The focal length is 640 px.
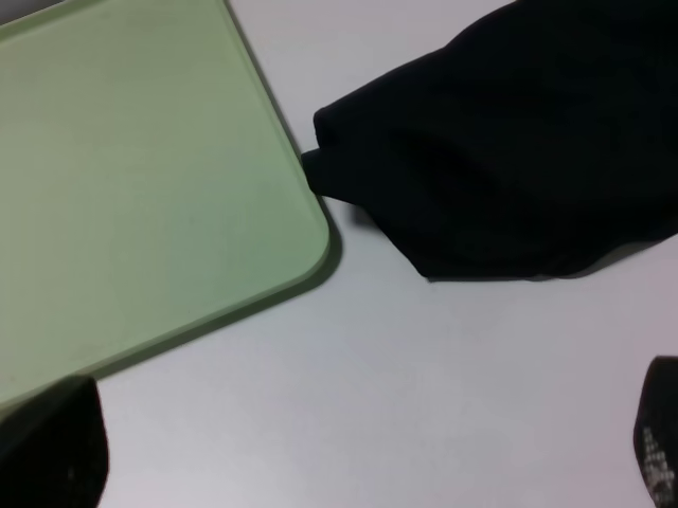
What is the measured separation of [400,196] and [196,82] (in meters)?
0.208

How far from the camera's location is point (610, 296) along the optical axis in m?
0.368

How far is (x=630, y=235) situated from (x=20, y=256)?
0.395 m

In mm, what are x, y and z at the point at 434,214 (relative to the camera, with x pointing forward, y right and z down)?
(390, 59, -22)

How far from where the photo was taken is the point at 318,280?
40.4 centimetres

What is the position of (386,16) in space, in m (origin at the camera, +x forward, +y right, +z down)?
(0.517, 0.039, -0.187)

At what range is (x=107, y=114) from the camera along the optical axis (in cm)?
50.1

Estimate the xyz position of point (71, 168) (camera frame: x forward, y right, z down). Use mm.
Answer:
(479, -196, -60)

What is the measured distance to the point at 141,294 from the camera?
41.5 centimetres

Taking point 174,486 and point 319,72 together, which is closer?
point 174,486

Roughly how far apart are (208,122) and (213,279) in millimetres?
135

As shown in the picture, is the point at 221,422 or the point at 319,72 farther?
the point at 319,72

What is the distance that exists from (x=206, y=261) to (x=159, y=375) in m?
0.077

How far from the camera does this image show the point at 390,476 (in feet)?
1.106

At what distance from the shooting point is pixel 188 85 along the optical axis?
50.3cm

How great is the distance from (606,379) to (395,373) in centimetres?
11.2

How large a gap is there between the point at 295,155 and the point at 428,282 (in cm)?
13.2

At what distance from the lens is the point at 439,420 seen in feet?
1.141

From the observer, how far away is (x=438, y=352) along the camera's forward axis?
1.206ft

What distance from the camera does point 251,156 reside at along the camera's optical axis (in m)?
0.457

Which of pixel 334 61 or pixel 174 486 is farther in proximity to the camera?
pixel 334 61
